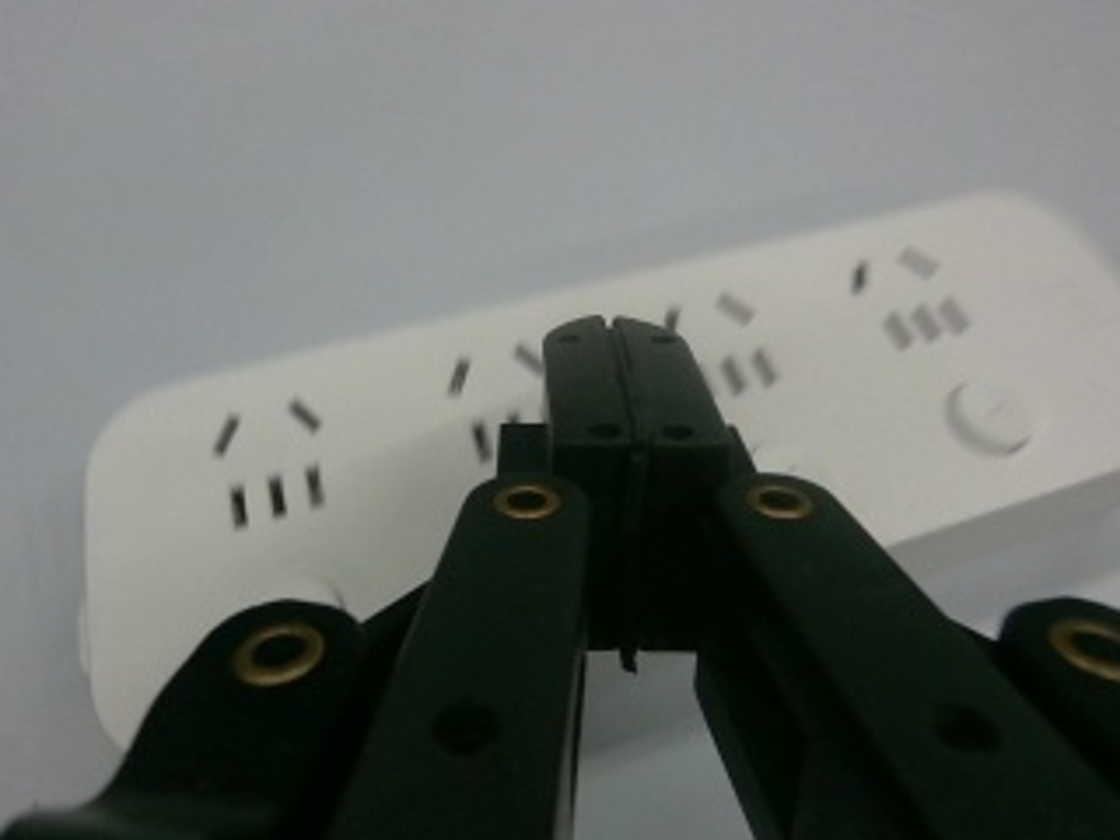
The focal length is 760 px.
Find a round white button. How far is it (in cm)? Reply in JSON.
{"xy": [985, 407], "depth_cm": 13.9}
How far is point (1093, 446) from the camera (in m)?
0.138
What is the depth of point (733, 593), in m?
0.069
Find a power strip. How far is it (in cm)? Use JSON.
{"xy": [946, 372], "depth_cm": 14.5}
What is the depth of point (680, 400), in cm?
8.6
